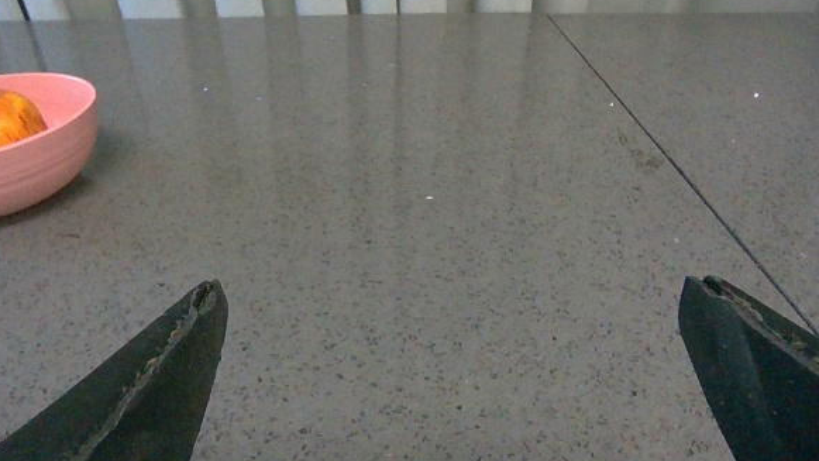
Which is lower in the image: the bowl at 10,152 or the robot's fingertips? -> the robot's fingertips
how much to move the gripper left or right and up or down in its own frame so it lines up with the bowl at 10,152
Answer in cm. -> 20.8 left / 7.0 down
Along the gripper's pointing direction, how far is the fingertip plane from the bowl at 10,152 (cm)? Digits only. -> 18.0
